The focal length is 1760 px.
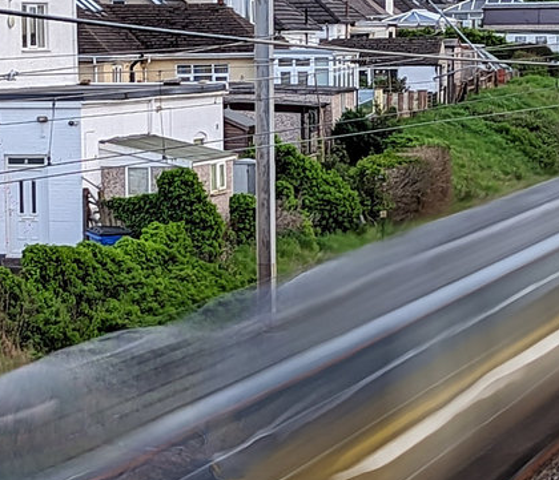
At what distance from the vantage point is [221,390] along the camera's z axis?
1207 centimetres

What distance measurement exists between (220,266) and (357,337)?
49.0 ft

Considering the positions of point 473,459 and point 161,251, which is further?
point 161,251

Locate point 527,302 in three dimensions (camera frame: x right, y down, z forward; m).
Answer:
(2.34, 0.59, 16.51)

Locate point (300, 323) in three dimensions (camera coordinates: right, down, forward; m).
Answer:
(0.16, 0.65, 13.64)

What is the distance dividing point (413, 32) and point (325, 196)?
35.5m

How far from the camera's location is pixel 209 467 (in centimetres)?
1134

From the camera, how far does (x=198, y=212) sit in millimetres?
29856

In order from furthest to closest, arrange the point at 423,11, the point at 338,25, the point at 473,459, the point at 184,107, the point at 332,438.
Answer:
1. the point at 423,11
2. the point at 338,25
3. the point at 184,107
4. the point at 473,459
5. the point at 332,438

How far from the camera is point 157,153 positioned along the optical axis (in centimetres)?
3307

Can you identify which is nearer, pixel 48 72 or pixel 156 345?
pixel 156 345

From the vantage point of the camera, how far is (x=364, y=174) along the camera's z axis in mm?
35348

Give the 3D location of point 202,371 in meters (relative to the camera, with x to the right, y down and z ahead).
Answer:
(-0.54, 0.92, 12.34)

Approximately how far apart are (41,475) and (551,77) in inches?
1814

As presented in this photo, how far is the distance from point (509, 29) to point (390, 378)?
196ft

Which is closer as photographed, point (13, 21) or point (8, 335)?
point (8, 335)

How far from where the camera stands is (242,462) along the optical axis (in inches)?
458

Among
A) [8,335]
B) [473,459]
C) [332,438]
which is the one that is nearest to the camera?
[332,438]

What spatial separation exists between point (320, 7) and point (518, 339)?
49.1m

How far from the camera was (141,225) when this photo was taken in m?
29.9

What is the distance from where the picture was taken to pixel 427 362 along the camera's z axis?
46.7ft

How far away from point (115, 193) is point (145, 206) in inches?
109

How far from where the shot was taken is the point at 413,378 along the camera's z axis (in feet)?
45.8
